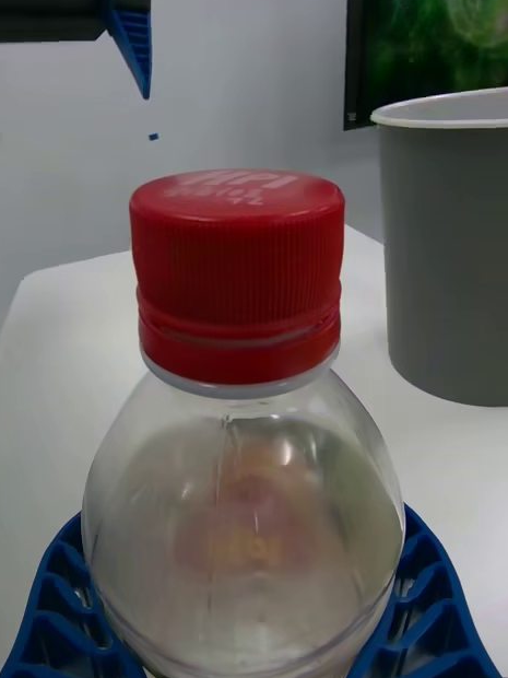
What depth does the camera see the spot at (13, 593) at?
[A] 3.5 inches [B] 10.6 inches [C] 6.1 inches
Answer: [B] 10.6 inches
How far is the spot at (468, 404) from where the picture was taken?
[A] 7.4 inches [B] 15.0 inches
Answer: [B] 15.0 inches
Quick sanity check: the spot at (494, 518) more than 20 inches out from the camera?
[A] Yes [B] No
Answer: [B] No
